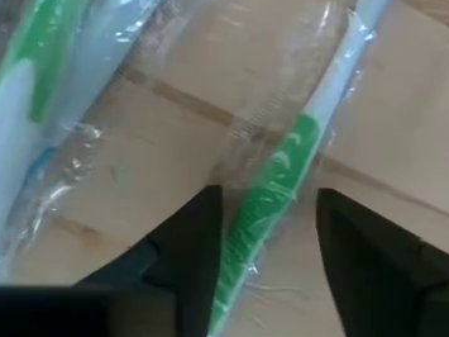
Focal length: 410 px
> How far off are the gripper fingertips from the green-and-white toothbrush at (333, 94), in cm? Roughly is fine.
It's 3 centimetres.
